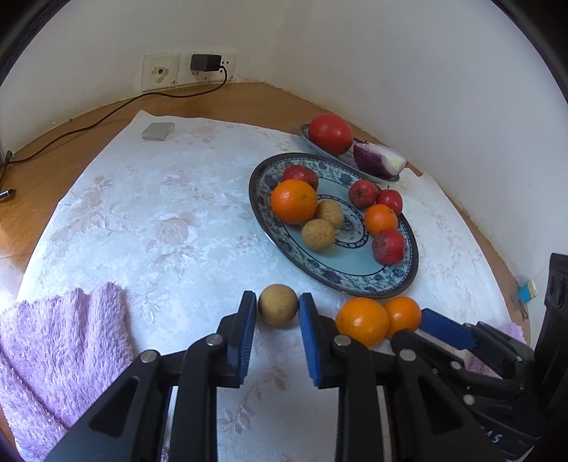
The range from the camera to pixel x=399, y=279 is 16 cm.
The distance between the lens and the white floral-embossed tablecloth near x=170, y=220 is 15 cm.
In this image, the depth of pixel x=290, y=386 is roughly 10 cm.
